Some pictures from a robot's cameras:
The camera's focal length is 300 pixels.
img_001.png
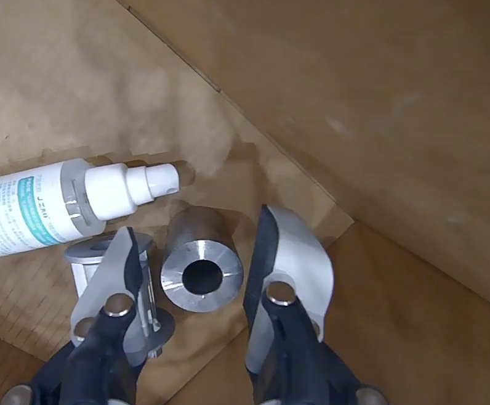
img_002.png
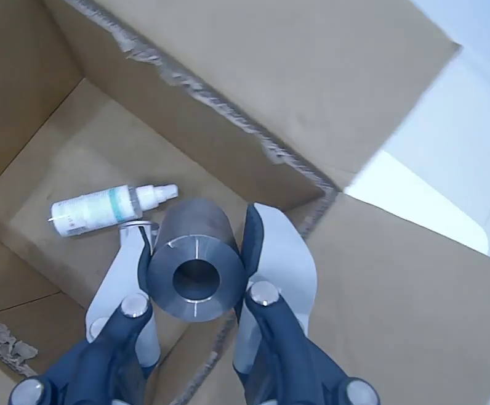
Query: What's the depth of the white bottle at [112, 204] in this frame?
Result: 0.300m
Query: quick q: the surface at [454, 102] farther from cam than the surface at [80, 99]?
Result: Yes
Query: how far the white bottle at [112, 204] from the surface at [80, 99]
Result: 0.148m
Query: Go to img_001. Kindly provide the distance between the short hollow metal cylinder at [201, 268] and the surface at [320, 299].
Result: 0.073m
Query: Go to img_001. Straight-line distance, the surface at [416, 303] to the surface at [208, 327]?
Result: 0.133m
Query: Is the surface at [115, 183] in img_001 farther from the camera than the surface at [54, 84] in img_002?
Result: No
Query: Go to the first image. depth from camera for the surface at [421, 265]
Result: 0.151m
